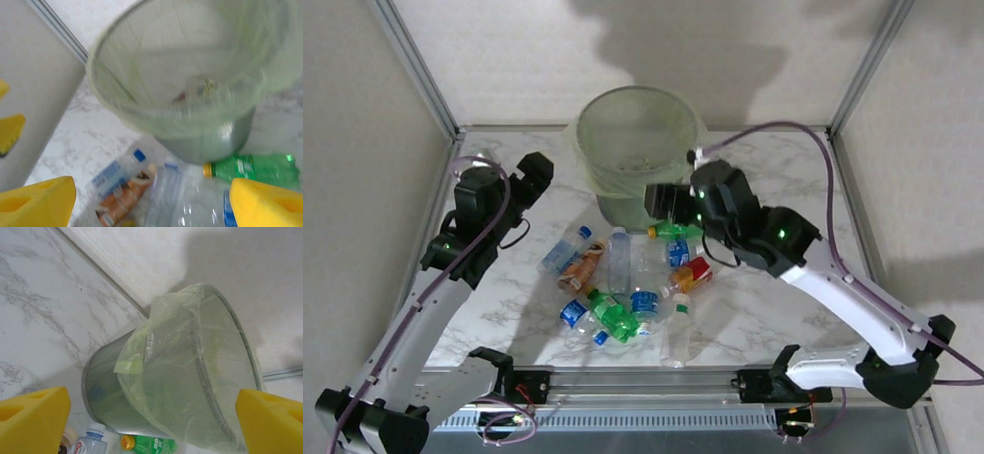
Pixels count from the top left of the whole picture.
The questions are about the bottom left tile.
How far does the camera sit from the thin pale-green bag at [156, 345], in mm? 217 millimeters.
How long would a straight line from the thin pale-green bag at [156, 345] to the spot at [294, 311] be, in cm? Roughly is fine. 54 centimeters.
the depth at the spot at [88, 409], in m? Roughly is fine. 0.38 meters.
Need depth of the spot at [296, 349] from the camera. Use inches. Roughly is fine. 27 inches.
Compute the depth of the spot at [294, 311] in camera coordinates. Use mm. 547 millimeters.
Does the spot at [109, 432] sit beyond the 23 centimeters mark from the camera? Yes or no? Yes.
